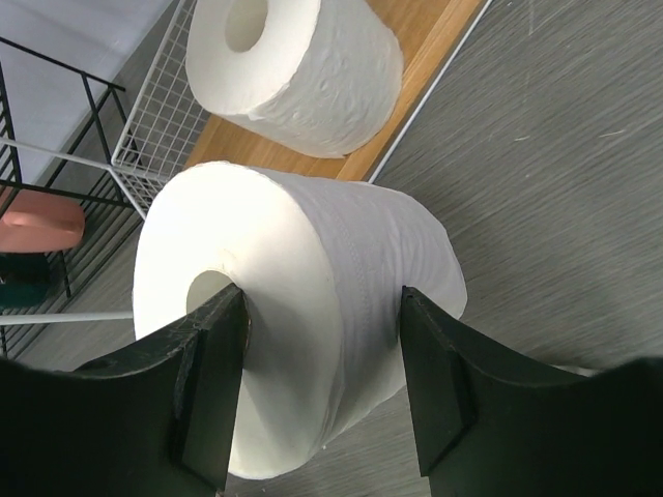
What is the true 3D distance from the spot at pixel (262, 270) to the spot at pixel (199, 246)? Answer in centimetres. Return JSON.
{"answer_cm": 3.0}
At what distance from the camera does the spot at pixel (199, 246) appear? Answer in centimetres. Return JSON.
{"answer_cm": 14.1}
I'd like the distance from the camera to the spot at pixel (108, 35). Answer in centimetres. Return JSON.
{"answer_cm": 52.0}
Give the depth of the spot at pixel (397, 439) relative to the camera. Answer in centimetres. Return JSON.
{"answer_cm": 28.3}
